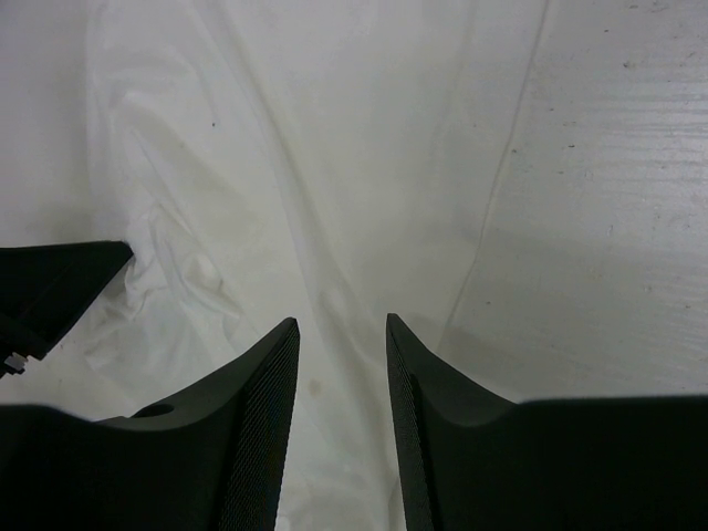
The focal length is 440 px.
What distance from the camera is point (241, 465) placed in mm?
78

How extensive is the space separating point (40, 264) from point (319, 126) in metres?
0.188

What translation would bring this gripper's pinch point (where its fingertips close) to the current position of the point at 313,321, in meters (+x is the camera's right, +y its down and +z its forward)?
(-0.016, 0.006, 0.067)

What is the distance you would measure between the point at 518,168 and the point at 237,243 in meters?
0.153

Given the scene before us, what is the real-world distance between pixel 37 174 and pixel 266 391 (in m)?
0.410

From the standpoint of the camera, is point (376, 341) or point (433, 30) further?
point (376, 341)

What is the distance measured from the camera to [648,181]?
0.446ft

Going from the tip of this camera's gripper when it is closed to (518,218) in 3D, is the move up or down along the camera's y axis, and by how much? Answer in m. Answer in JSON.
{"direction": "up", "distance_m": 0.038}

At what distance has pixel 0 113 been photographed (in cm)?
42.1

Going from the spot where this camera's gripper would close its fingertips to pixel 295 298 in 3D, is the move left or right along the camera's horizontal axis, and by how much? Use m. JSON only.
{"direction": "left", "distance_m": 0.026}

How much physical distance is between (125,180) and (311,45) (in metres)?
0.178

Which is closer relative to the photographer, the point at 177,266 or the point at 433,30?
the point at 433,30

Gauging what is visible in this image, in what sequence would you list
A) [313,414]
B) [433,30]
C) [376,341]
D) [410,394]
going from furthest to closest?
[313,414]
[376,341]
[433,30]
[410,394]

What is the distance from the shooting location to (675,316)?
0.135 metres

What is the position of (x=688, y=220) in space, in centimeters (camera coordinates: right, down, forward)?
(10.1, -1.5, 13.1)

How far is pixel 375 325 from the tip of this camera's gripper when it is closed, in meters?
0.050

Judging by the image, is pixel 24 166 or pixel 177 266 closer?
pixel 177 266

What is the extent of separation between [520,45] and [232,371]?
0.477 ft

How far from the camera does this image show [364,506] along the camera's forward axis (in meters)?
0.208

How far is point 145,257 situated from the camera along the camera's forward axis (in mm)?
296

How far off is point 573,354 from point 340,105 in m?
0.142

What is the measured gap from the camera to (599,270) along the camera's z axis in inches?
5.73

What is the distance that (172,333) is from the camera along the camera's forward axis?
0.286m

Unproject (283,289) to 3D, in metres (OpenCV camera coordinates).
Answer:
(-0.037, 0.010, 0.226)

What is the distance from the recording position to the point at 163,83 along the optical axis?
272 mm

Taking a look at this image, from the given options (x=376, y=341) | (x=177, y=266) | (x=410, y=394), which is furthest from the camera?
(x=177, y=266)

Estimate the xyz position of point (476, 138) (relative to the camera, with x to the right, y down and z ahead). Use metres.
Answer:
(0.046, -0.050, 0.165)
